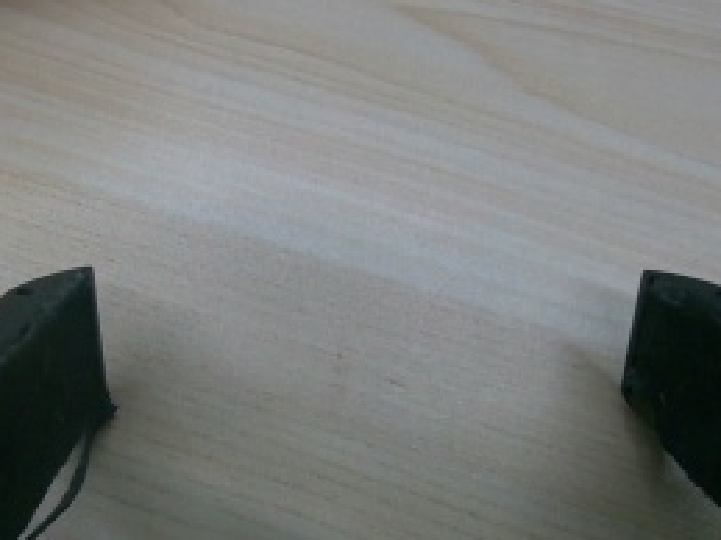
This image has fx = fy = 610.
Let me check the distance from the surface at (519, 460) to the surface at (541, 204).
=> around 1.9 inches
What's the distance to the surface at (683, 282) from the camera position?
=> around 3.3 inches
Depth of the surface at (382, 199) from the viewer?
=> around 4.7 inches
